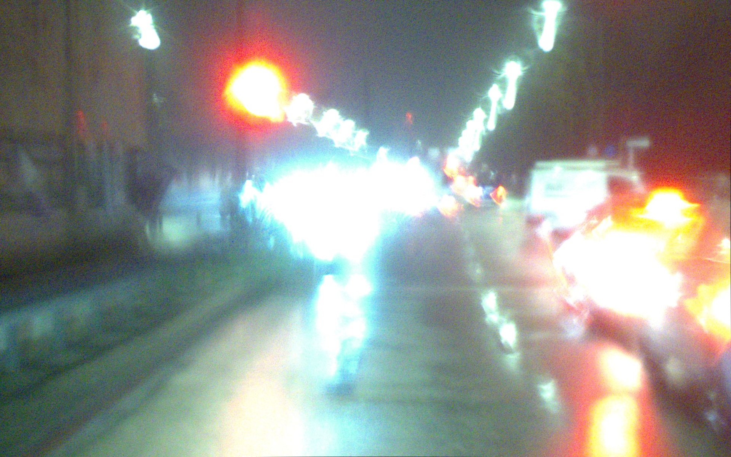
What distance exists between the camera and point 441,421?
8522 millimetres

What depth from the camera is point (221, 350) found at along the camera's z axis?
12220 mm

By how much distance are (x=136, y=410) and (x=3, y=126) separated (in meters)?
3.26

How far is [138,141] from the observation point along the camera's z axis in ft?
53.9

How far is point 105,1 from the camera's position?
14.7 meters

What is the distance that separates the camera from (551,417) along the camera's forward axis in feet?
28.8

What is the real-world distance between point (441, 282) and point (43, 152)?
8.81m

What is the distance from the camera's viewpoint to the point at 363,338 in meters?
13.2

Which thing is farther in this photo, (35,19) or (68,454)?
(35,19)

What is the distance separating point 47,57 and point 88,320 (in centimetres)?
275

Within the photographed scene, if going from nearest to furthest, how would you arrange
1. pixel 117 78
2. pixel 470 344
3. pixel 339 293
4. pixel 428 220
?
1. pixel 470 344
2. pixel 117 78
3. pixel 339 293
4. pixel 428 220

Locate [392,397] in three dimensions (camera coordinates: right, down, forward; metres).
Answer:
(0.22, 1.27, 9.62)

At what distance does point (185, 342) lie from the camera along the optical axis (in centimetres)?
1187

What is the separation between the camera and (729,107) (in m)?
40.4

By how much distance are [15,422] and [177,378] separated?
2.74 meters

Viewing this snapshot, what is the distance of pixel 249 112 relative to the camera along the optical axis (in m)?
23.6

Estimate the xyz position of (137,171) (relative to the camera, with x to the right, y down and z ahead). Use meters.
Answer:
(-2.82, -0.64, 16.26)

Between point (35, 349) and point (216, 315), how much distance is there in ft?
10.3

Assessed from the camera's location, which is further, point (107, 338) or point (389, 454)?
point (107, 338)

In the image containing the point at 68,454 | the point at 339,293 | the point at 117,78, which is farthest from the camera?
the point at 339,293

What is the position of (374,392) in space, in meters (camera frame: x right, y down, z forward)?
(0.08, 1.25, 9.73)

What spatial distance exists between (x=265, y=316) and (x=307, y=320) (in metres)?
1.02

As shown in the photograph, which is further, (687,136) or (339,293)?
(687,136)
